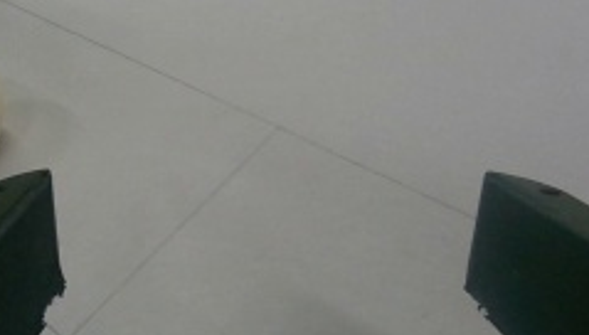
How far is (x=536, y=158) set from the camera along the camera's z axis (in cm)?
17.1

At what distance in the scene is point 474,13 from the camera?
0.726 feet

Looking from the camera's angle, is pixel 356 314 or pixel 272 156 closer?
pixel 356 314

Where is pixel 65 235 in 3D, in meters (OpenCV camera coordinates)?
(-0.067, 0.020, 0.148)

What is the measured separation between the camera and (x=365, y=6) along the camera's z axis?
0.738 feet

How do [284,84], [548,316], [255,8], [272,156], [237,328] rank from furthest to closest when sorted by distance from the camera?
[255,8] → [284,84] → [272,156] → [237,328] → [548,316]

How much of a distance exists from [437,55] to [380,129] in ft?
0.147

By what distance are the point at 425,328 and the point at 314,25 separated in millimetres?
129

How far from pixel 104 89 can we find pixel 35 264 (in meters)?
0.120

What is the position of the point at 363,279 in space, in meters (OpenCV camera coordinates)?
(0.017, 0.029, 0.142)

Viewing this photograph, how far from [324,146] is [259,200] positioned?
0.096 ft

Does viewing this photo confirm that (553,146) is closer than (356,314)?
No

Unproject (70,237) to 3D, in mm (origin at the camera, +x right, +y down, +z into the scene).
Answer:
(-65, 21, 148)

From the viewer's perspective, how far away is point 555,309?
72 mm

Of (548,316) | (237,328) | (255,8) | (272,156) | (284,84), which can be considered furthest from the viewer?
(255,8)

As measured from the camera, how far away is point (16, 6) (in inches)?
9.13

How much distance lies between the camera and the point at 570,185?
0.537 ft

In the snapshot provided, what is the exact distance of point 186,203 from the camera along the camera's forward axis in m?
0.157

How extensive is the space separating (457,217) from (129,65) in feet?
0.424

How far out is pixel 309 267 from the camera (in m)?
0.144

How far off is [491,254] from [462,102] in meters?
0.112

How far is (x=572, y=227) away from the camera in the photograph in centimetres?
6.9

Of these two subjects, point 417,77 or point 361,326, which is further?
point 417,77
